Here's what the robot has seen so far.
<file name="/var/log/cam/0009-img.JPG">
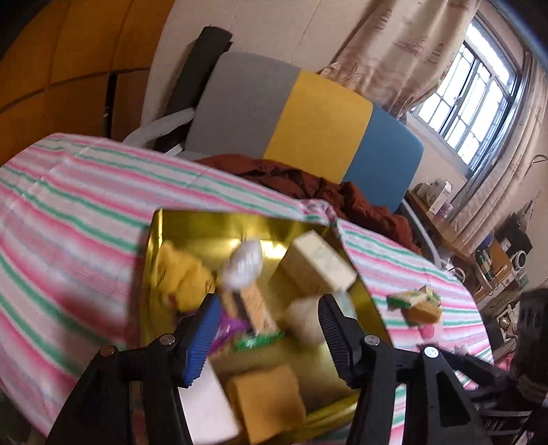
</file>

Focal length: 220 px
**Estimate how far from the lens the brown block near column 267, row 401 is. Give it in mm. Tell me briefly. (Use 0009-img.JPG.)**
132 millimeters.

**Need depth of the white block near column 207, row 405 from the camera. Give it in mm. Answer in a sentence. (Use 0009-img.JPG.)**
That's 126 millimeters.

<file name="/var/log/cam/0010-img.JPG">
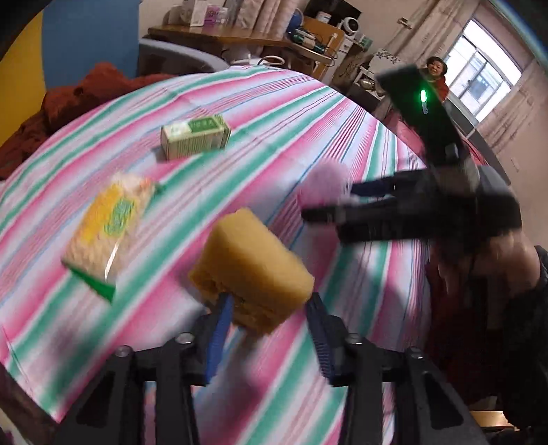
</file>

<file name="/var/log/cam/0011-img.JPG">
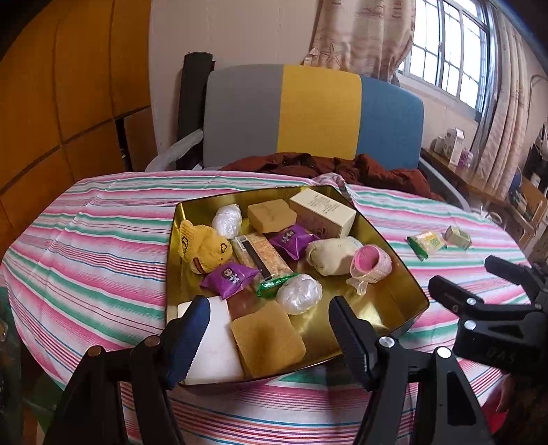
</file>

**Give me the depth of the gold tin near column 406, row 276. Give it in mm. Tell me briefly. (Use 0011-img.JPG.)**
About 225 millimeters.

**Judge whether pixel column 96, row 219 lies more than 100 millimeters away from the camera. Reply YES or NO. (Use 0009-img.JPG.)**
YES

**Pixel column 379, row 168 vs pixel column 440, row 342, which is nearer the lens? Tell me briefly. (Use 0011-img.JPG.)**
pixel column 440, row 342

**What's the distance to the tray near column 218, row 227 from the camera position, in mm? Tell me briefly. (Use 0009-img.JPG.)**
Close to 295 millimeters.

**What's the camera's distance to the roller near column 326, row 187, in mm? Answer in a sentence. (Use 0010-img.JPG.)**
Its depth is about 180 millimeters.

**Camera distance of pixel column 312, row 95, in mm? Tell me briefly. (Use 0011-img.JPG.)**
About 863 millimeters from the camera.

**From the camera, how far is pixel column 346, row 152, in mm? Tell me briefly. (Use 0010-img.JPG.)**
Roughly 320 millimeters from the viewpoint.

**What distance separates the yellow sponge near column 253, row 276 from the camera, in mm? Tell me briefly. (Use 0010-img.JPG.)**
112 millimeters.

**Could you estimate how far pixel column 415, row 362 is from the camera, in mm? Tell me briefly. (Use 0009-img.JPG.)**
Depth: 58 millimeters.

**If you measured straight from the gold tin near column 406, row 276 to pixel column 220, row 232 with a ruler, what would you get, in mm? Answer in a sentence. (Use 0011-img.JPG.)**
It's about 255 millimeters.

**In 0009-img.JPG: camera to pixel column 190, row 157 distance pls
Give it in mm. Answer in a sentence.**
The depth is 894 millimeters.

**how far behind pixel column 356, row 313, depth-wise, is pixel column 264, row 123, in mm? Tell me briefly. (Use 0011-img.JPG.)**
Approximately 703 millimeters.

